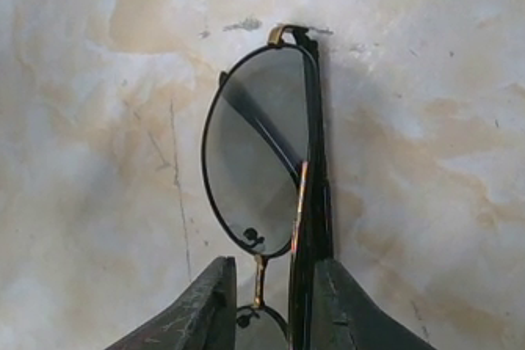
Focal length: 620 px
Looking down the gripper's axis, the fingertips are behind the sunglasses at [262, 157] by 5.0 cm.
